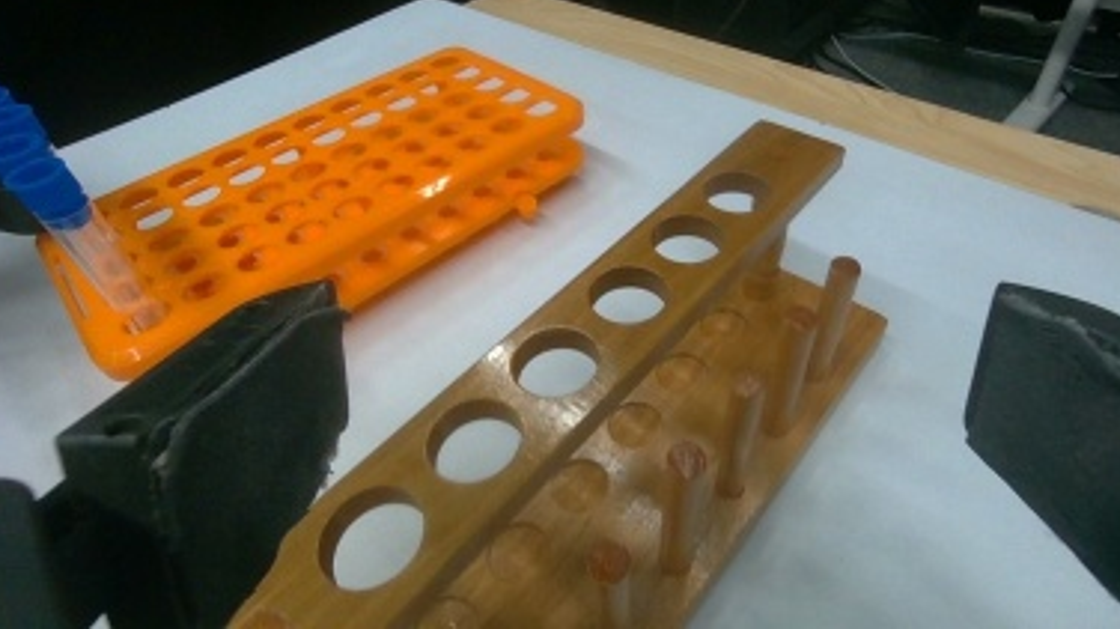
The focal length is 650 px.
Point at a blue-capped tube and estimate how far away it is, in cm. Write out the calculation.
Location: (40, 180)
Edge pixels: (25, 162), (159, 318)
Size in the image = sqrt((159 - 25)^2 + (318 - 162)^2) = 206 px
Real size ≈ 6.9 cm
Depth = focal length * real size / size in the image = 650 * 6.9 / 206 = 21.8 cm
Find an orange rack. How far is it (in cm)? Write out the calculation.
Location: (355, 189)
Edge pixels: (72, 320), (577, 99)
Size in the image = sqrt((577 - 72)^2 + (320 - 99)^2) = 551 px
Real size ≈ 24.2 cm
Depth = focal length * real size / size in the image = 650 * 24.2 / 551 = 28.5 cm
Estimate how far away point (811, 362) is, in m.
0.23
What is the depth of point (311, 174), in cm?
32.2
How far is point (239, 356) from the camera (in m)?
0.07
